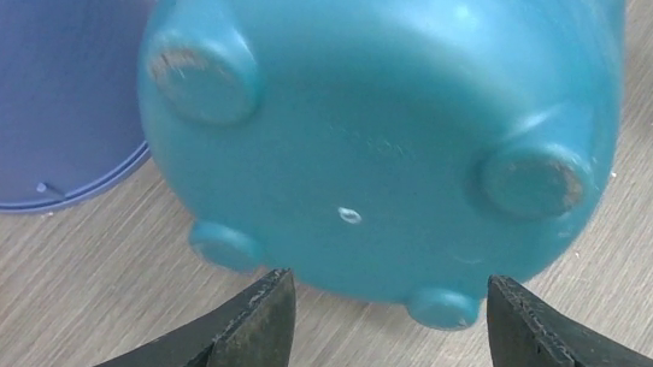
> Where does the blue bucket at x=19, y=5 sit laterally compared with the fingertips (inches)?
left by 8.0 inches
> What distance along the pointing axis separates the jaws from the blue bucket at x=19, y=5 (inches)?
about 7.4 inches
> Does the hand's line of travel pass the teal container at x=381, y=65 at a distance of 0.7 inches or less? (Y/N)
N
